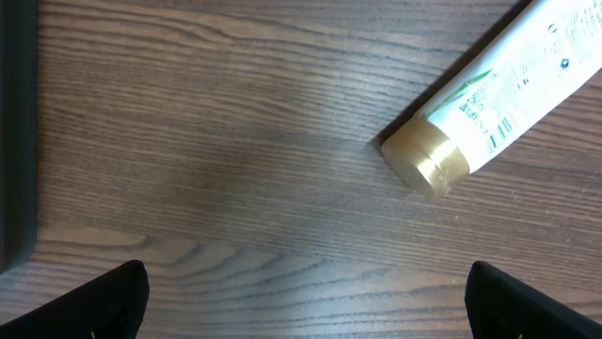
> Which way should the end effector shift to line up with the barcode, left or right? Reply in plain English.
To reach the barcode, the hand has to go right.
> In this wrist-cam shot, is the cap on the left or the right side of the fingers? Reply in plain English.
To reach the cap, the hand has to go right.
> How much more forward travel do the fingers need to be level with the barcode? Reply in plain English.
The gripper's remaining advance to be level with the barcode is 0.094 m.
